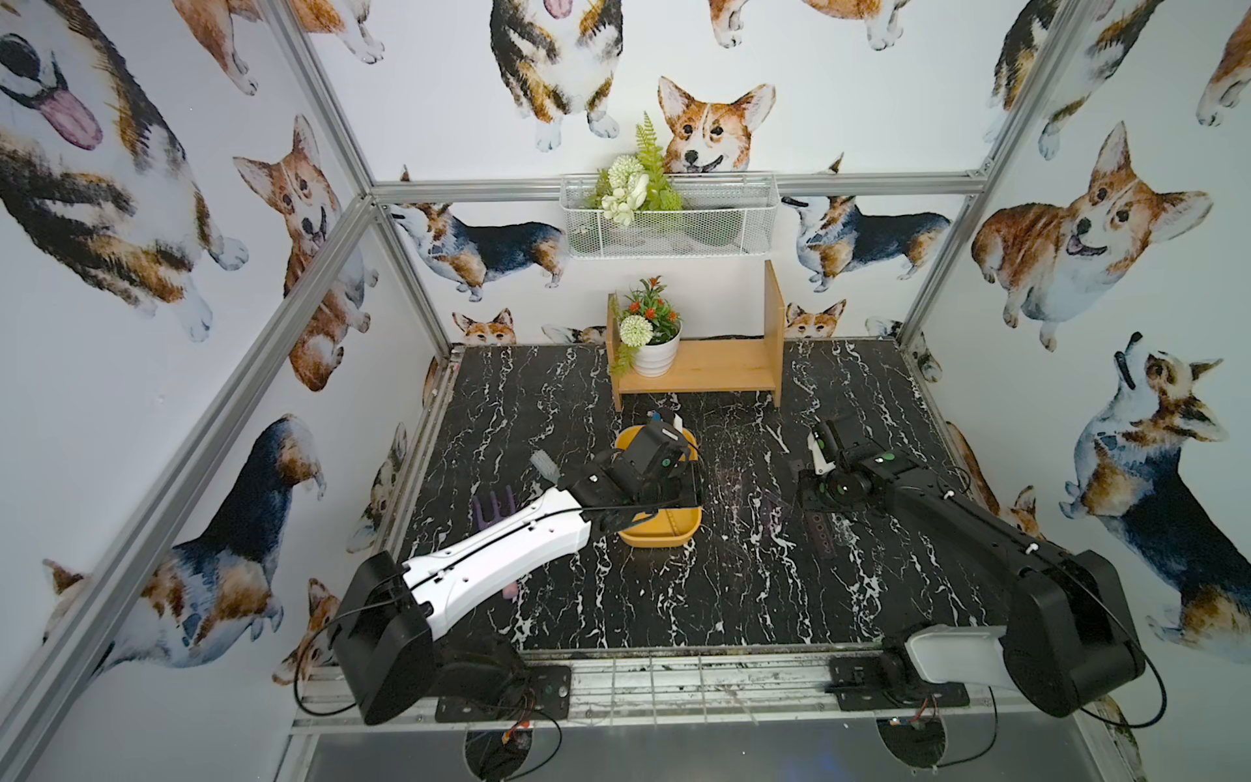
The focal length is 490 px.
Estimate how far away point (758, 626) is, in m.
0.818
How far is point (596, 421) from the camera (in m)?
1.097
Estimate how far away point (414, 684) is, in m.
0.436
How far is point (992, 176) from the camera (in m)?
0.927
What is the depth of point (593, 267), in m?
1.111
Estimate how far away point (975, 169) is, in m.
0.940
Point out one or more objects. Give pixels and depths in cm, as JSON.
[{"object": "wooden shelf", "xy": [700, 366], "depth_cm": 109.1}, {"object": "potted flower plant", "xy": [649, 328], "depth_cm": 94.9}, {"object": "green fern white flowers", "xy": [628, 186], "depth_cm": 80.7}, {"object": "white wire basket", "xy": [608, 215], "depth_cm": 84.4}]
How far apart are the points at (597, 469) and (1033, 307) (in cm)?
83.8
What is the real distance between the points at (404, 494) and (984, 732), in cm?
108.9
